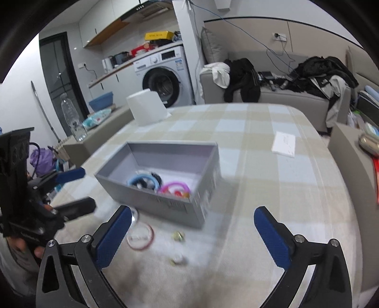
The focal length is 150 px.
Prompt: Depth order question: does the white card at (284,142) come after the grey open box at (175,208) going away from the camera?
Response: Yes.

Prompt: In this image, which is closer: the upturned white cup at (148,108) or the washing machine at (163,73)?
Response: The upturned white cup.

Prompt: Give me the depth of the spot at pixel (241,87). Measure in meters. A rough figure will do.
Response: 1.00 m.

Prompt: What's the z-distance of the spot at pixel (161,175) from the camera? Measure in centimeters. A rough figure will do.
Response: 27 cm.

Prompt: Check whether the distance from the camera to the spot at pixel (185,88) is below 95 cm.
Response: No.

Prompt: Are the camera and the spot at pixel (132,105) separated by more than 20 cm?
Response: Yes.

